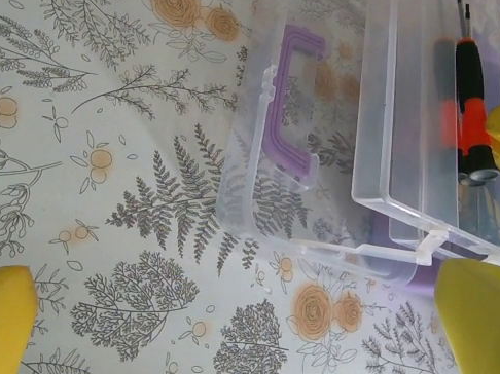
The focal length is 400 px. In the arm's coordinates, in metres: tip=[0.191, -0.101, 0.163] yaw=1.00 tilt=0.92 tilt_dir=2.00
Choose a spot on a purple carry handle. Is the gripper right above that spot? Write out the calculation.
Purple carry handle: pixel (293, 158)
Where the gripper would land: (72, 267)
Error right in the image ≈ 0.156 m
Error up in the image ≈ 0.076 m
Image right, in the arm's axes = (cos(yaw), sin(yaw)) = (cos(1.00), sin(1.00)) = (0.540, 0.841)
Image up, in the arm's axes = (-sin(yaw), cos(yaw)) = (-0.841, 0.540)
Move = error right × image right + error up × image up = 0.156 × (0.540, 0.841) + 0.076 × (-0.841, 0.540) = (0.020, 0.172) m
New position = tip + move = (0.191, -0.101) + (0.020, 0.172) = (0.211, 0.071) m
Distance to move = √(0.020² + 0.172²) = 0.173 m
Lined up (within 0.02 m)? 0.173 ≥ 0.02, so no
